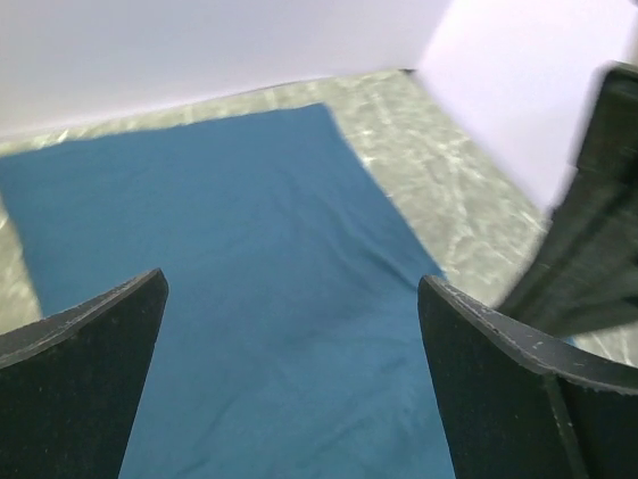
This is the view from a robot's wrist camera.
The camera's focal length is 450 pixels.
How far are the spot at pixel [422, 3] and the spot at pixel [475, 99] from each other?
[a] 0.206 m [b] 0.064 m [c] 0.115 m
a
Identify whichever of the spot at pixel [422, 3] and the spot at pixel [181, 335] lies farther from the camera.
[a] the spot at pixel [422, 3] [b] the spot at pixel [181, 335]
a
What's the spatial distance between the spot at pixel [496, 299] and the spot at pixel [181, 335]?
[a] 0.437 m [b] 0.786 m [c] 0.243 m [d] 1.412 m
a
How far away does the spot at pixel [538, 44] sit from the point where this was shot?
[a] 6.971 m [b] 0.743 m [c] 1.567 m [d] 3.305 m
b
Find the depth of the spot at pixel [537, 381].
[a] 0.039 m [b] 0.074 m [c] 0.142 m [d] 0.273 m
b
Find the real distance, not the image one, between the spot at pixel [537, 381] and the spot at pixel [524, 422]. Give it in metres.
0.009 m
